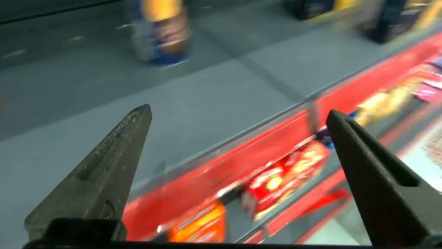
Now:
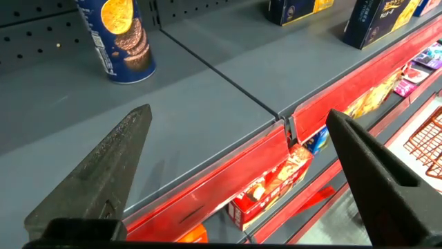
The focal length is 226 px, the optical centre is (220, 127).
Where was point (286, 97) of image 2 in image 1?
[309, 86]
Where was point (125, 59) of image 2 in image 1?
[160, 46]
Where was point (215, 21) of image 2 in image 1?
[242, 16]
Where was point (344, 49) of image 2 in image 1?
[367, 45]
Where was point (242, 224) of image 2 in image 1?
[255, 214]
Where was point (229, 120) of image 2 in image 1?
[256, 103]
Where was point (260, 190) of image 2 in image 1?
[276, 181]
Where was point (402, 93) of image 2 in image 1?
[423, 98]
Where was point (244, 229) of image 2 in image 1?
[257, 220]
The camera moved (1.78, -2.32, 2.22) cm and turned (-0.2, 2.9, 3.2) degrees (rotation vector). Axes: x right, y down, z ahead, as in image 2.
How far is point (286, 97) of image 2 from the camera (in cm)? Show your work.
Same point in image 1: (309, 86)
Lens distortion: small
With the camera's turn undone = (309, 86) rotated by (0.2, -2.9, -3.2) degrees = (294, 81)
Parallax in y = 81 - 97 = -16 px
Pixels from centre = 81 - 127 = -46 px
Depth = (focal length * move down - pixels from centre * move ahead) / parallax = (226 * (-2.32) - (-46) * 2.22) / (-16) = (-524.32 - (-102.12)) / (-16) = -422.2 / (-16) = 26.4 cm
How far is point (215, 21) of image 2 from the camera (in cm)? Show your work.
Same point in image 1: (242, 16)
Lens distortion: small
With the camera's turn undone = (242, 16) rotated by (0.2, -2.9, -3.2) degrees = (224, 15)
Parallax in x = 224 - 215 = 9 px, too small to triangulate
Estimated depth: about 40.8 cm
